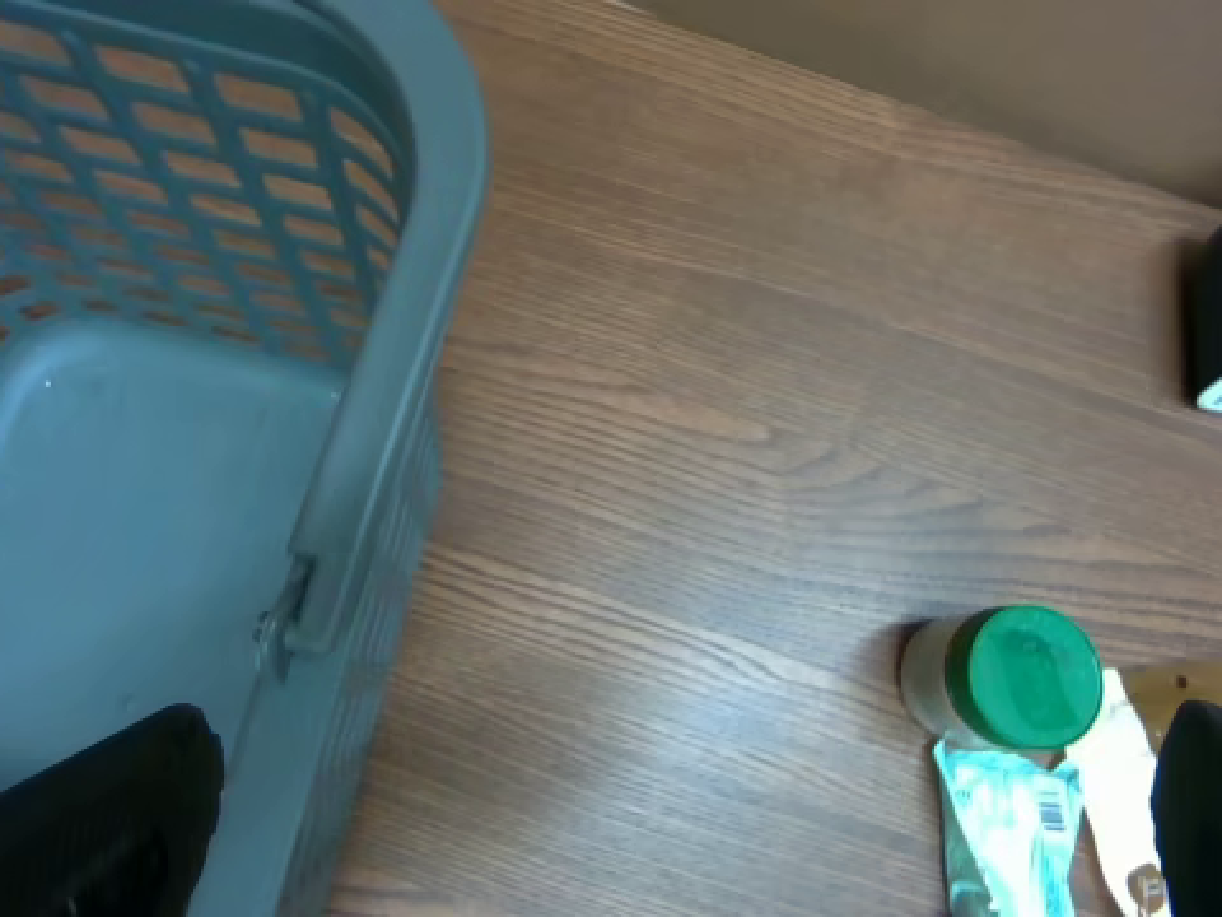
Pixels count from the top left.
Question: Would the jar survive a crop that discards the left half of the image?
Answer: yes

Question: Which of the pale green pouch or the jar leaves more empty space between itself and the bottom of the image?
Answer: the jar

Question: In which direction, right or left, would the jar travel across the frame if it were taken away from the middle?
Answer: right

